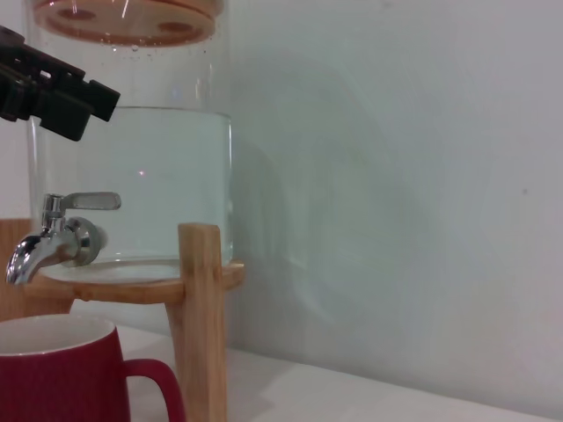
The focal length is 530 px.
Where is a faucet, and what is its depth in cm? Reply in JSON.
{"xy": [69, 242], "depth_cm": 34.5}
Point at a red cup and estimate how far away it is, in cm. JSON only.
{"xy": [65, 371], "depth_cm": 27.5}
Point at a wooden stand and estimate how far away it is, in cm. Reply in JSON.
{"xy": [194, 296], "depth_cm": 35.9}
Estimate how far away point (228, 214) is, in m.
0.415
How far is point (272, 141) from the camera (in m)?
0.501
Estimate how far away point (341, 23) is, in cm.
45.0
